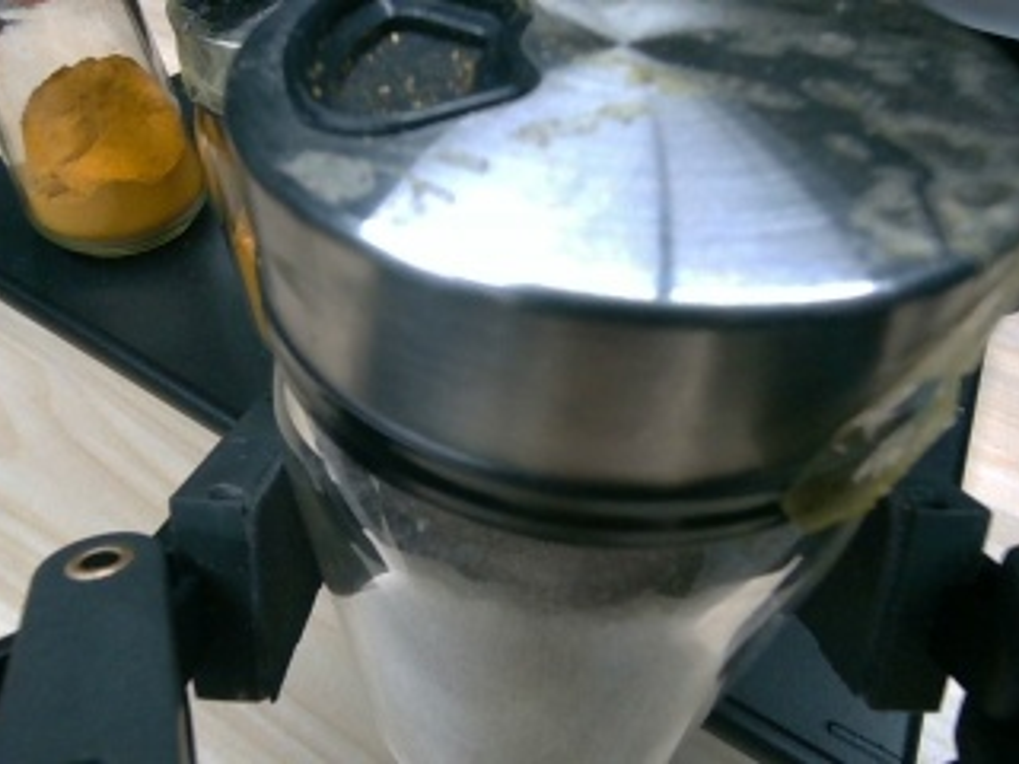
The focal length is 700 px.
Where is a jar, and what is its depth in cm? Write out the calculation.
Pixel: (62, 62)
Edges: (0, 143), (165, 74)
Apparent span = sqrt((165 - 0)^2 + (143 - 74)^2) = 179 px
Real span: about 6.4 cm
Depth = focal length * real span / apparent span = 700 * 6.4 / 179 = 25.0 cm
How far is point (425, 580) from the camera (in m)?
0.064
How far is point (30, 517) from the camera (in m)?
0.214
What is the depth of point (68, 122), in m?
0.244
